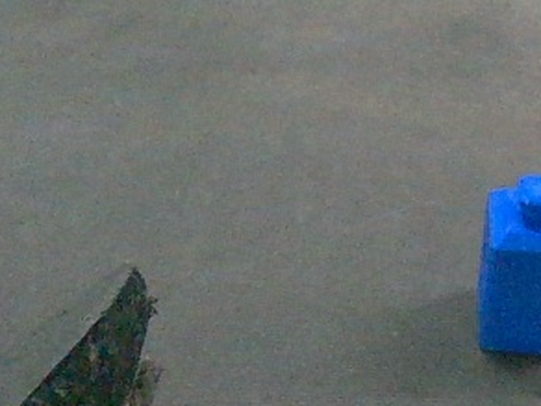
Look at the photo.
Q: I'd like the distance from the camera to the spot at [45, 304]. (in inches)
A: 16.9 in
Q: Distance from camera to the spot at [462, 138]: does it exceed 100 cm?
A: no
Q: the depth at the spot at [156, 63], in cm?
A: 67.3 cm
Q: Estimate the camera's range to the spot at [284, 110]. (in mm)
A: 588 mm
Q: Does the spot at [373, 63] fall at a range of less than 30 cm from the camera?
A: no
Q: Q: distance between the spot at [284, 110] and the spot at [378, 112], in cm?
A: 7.4 cm
